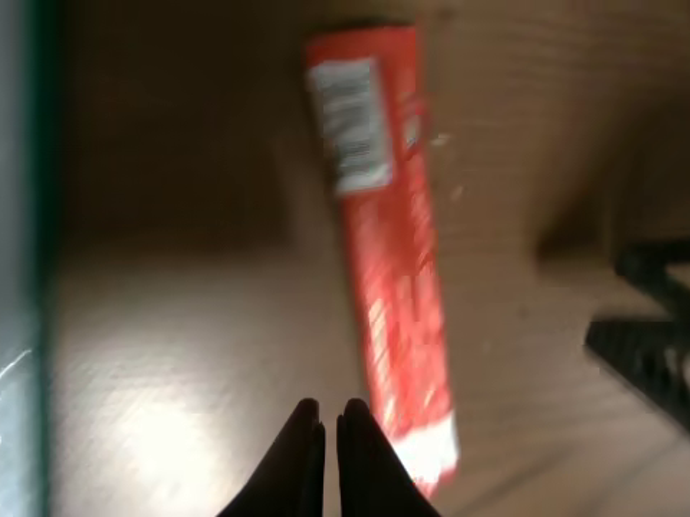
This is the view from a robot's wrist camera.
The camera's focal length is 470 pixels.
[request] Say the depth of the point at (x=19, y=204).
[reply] 9.7 cm
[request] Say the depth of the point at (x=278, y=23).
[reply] 11.7 cm
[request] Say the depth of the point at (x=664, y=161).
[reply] 18.5 cm
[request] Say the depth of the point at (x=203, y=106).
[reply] 11.4 cm
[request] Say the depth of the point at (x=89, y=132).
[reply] 10.6 cm
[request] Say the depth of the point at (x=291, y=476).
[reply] 6.4 cm
